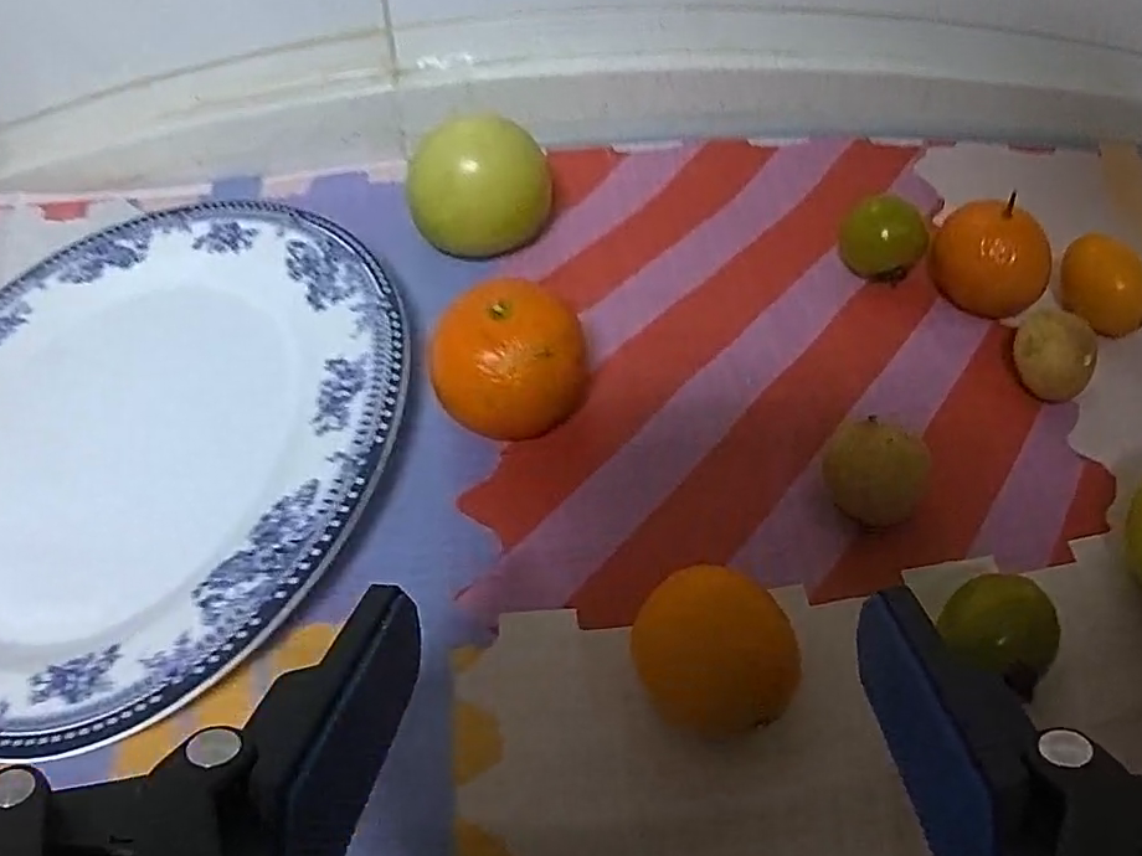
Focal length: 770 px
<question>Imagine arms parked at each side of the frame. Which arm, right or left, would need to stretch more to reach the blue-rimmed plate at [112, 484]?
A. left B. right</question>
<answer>B.</answer>
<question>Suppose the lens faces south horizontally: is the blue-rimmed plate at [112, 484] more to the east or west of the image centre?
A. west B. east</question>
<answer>B.</answer>
